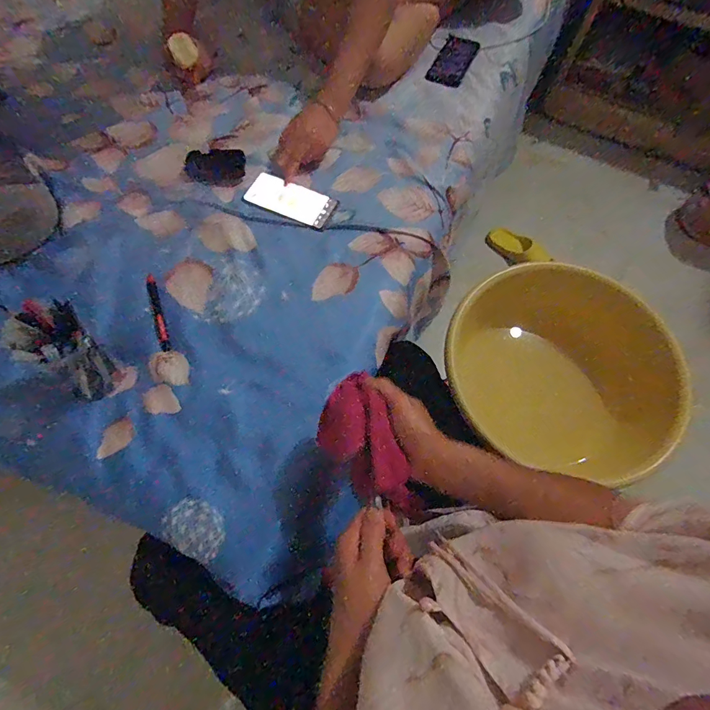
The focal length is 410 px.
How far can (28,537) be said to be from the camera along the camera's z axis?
0.40 m

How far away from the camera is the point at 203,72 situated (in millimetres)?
842

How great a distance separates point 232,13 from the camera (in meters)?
0.88

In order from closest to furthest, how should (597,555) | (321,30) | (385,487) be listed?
(597,555)
(385,487)
(321,30)

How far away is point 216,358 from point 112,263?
0.26 meters

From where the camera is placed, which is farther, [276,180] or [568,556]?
[276,180]

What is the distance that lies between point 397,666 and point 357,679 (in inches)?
1.36

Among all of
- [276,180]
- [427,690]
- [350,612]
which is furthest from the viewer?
[276,180]

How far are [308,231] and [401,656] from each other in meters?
0.61

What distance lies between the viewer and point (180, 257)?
68.3cm

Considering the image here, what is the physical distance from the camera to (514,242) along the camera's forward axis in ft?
4.59

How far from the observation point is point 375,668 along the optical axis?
0.29 meters

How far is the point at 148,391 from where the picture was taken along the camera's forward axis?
0.58 metres

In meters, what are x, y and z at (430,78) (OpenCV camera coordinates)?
(0.164, -0.602, 0.888)

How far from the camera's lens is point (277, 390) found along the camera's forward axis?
0.60 m

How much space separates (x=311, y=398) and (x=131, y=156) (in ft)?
1.95

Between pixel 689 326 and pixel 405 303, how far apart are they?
0.93 meters

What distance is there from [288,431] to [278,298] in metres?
0.22

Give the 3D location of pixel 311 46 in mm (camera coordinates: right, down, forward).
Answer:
(-92, -645, 854)

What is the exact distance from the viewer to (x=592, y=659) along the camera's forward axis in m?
0.23

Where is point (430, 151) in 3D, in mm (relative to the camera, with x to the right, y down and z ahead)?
(148, -400, 802)

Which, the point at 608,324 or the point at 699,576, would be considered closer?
the point at 699,576
